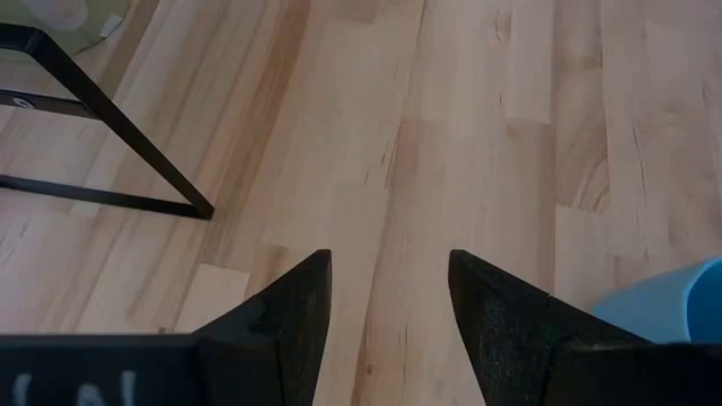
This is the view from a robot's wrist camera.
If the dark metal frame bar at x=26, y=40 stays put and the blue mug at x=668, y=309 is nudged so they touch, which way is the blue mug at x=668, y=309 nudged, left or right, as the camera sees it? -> Left.
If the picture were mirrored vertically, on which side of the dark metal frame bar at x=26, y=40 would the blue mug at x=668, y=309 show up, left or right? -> Right.
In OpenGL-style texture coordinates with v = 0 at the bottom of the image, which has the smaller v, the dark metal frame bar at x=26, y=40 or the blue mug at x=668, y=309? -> The blue mug.
